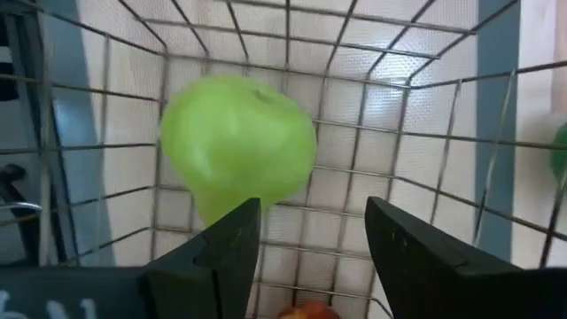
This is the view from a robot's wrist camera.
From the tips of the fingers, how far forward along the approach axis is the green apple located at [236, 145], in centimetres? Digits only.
2.9
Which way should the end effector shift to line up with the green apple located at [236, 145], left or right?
left
